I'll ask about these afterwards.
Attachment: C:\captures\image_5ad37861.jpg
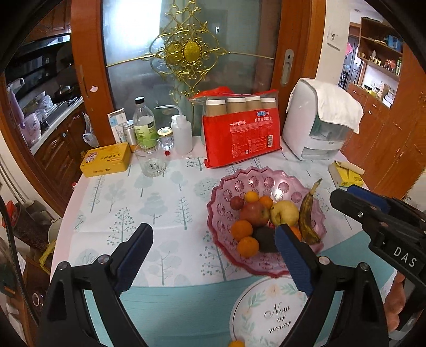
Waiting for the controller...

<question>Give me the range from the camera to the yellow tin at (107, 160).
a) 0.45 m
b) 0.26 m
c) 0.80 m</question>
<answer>a</answer>
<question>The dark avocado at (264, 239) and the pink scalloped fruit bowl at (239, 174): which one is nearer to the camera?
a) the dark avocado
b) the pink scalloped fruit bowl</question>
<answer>a</answer>
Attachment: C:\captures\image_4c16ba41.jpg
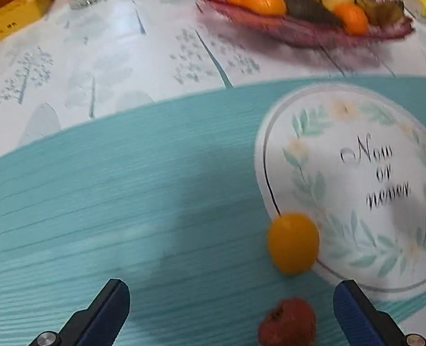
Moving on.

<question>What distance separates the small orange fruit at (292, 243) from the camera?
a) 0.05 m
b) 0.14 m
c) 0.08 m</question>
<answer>b</answer>
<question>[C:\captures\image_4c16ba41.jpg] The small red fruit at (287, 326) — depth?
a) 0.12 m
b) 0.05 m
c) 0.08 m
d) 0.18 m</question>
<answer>a</answer>
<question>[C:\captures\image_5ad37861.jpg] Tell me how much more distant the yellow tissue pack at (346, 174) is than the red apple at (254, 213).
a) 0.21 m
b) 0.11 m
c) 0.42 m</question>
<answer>b</answer>
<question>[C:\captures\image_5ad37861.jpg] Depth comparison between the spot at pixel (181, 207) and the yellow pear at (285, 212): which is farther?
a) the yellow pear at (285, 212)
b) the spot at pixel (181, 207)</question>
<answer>b</answer>
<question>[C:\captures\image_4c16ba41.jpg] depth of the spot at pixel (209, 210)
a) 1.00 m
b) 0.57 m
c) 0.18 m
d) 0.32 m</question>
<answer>c</answer>
